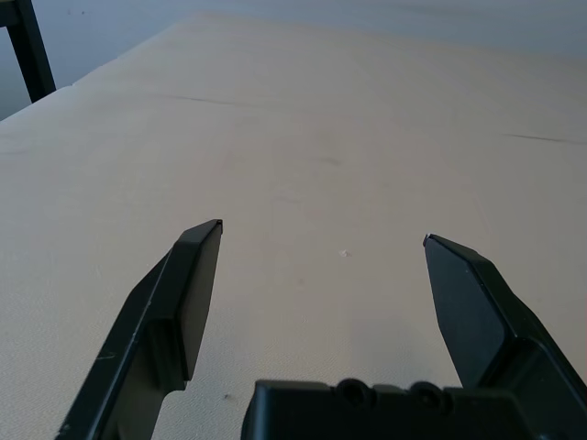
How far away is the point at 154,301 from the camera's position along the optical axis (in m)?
0.081
